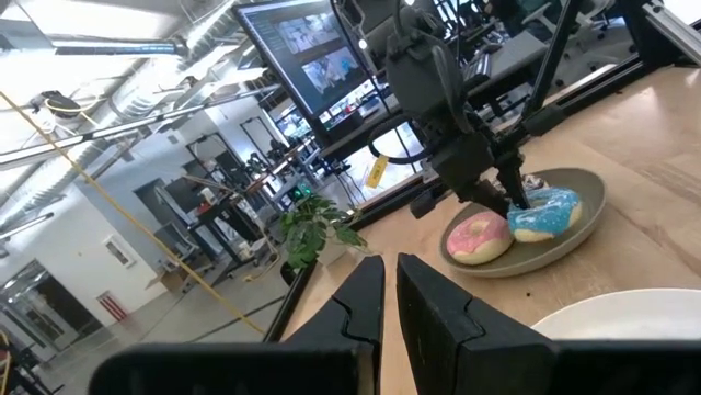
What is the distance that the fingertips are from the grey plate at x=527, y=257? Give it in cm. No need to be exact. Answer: About 32 centimetres
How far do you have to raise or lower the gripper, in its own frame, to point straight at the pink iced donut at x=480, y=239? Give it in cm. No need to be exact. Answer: Down 13 centimetres
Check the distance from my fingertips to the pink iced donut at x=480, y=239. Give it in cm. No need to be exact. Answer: About 33 centimetres
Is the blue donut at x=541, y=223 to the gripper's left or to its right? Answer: Right
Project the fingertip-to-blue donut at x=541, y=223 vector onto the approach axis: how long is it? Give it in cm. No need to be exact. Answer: About 23 centimetres
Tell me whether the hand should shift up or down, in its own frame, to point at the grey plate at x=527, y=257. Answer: Down
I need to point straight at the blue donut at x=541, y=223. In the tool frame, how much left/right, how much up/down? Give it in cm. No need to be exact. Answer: Right 18 centimetres, down 9 centimetres
